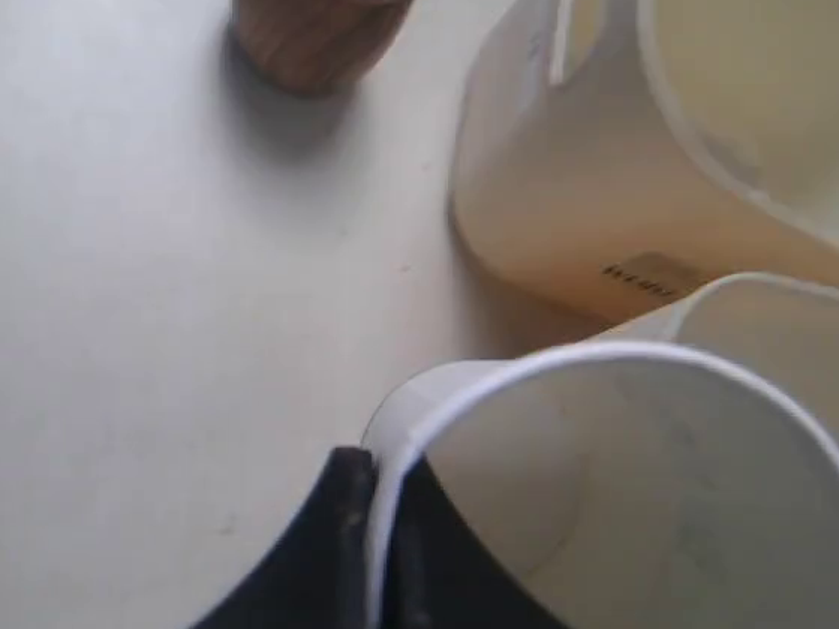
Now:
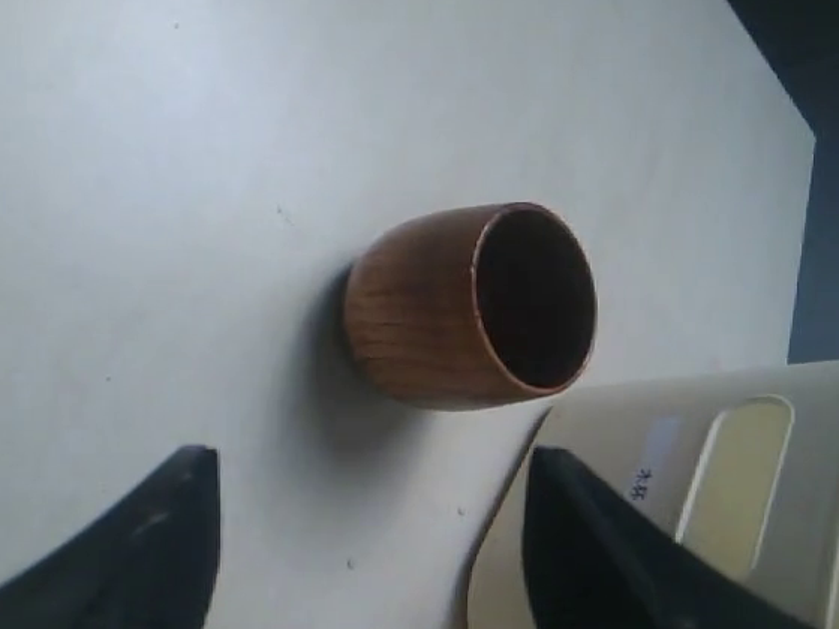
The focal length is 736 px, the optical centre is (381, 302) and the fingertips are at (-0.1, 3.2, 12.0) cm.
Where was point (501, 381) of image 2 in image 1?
[351, 6]
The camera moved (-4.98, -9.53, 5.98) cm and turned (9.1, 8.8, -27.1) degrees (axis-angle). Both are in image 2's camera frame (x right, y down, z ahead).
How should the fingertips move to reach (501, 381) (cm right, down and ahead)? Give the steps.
In image 1: (351, 6)
Lens distortion: small
Corrected for the turn = (351, 6) rotated by (-9.1, -8.8, 27.1) degrees = (351, 122)
Disparity in y = 122 - 381 = -259 px
Pixels from centre = 122 - 302 = -180 px
Depth = (focal length * move down - pixels from centre * move ahead) / disparity = (736 * (-9.53) - (-180) * 5.98) / (-259) = (-7014.08 - (-1076.4)) / (-259) = -5937.68 / (-259) = 22.9 cm
Right of the camera = (x - centre x) * depth / focal length = (501 - 381) * 22.9 / 736 = 3.7 cm
Down from the camera = (y - centre y) * depth / focal length = (381 - 302) * 22.9 / 736 = 2.5 cm
From the fingertips = (right, down, depth) - fingertips = (3.7, 2.5, 22.9) - (-0.1, 3.2, 12.0) = (3.8, -0.7, 10.9) cm
Between the fingers? no
